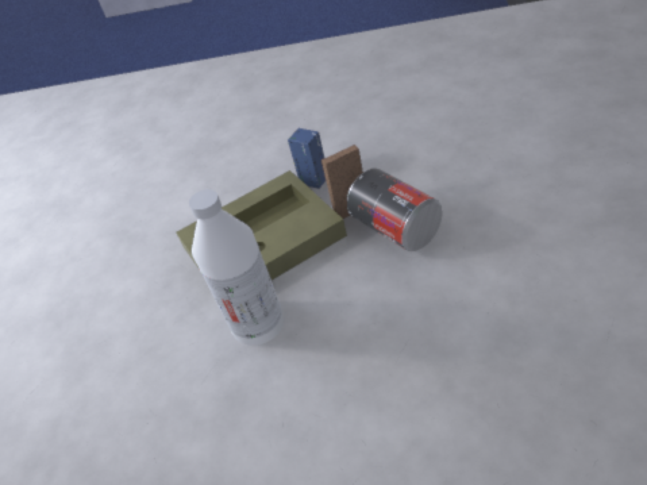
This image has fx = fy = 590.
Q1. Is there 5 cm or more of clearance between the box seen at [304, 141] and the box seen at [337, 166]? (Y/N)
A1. Y.

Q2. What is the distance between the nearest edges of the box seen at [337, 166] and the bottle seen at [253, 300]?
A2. 16 cm.

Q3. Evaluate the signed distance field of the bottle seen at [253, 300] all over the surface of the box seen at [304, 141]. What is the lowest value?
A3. 22 cm.

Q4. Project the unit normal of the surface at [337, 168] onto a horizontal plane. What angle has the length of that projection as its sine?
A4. 89 degrees.

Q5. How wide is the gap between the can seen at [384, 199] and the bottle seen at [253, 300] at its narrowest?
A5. 16 cm.

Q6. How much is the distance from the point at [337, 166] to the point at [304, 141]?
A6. 9 cm.

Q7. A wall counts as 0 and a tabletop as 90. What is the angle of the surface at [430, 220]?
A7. 0 degrees.

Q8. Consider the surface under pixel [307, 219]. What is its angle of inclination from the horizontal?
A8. 0 degrees.

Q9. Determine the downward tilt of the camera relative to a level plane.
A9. 44 degrees.

